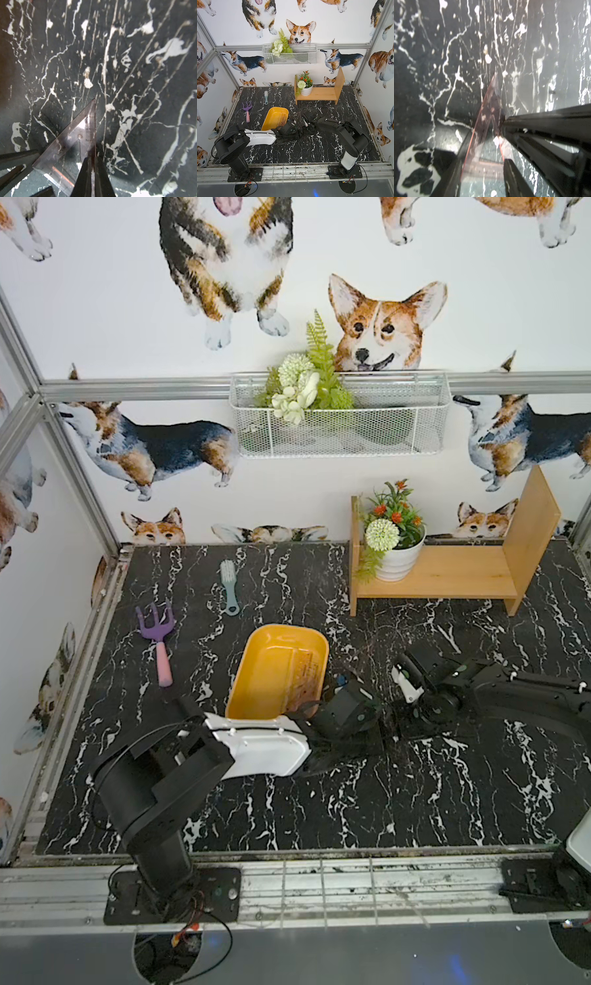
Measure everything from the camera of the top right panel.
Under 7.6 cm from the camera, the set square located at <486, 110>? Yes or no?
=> no
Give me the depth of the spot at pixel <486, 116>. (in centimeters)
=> 11.0 cm
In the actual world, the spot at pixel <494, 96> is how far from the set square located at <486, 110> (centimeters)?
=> 1.5 cm
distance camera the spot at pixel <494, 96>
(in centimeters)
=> 11.4 cm
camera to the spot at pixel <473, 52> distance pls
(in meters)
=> 0.096 m
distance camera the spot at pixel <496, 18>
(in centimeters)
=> 10.8 cm
